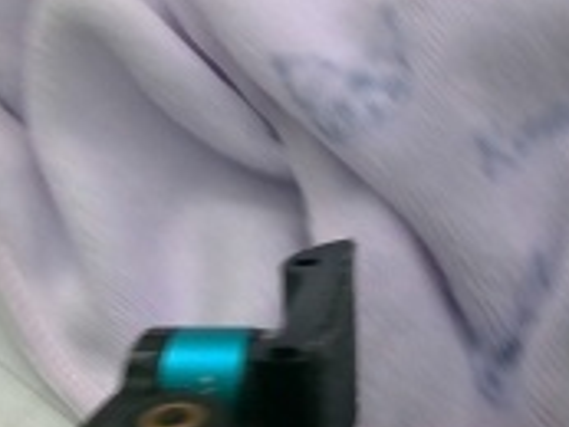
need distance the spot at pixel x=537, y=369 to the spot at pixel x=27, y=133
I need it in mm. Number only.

127

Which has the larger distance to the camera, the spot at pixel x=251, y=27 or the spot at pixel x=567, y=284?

spot at pixel x=251, y=27

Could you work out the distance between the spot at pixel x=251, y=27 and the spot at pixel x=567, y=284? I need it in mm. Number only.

88

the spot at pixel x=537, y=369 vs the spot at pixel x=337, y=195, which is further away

spot at pixel x=337, y=195

